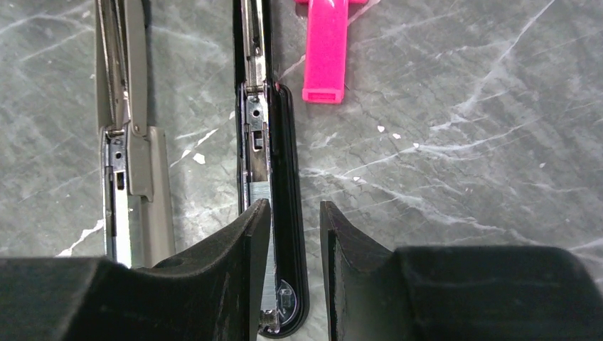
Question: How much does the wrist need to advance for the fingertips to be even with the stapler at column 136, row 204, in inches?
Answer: 0.9 inches.

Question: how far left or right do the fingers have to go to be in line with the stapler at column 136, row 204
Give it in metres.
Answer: Left by 0.099 metres.

